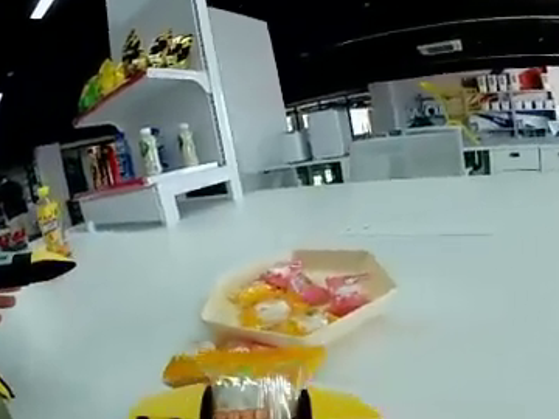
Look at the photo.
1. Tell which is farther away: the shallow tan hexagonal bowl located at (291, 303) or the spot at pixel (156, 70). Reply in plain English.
From the camera's viewpoint, the farther of the shallow tan hexagonal bowl located at (291, 303) and the spot at pixel (156, 70) is the spot at pixel (156, 70).
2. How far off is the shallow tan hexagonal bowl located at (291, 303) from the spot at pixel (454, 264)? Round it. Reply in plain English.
The distance of the spot at pixel (454, 264) from the shallow tan hexagonal bowl located at (291, 303) is about 0.23 m.
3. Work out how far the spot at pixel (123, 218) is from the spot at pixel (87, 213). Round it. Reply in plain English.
The distance from the spot at pixel (123, 218) to the spot at pixel (87, 213) is 0.33 m.
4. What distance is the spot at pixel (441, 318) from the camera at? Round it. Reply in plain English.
The estimated depth of the spot at pixel (441, 318) from the camera is 0.28 m.
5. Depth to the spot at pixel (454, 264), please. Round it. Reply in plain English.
Measured from the camera, the spot at pixel (454, 264) is 0.39 m away.
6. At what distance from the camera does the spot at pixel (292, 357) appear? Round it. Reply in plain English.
The depth of the spot at pixel (292, 357) is 0.11 m.
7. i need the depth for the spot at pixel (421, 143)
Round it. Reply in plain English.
The z-distance from the camera to the spot at pixel (421, 143) is 1.12 m.
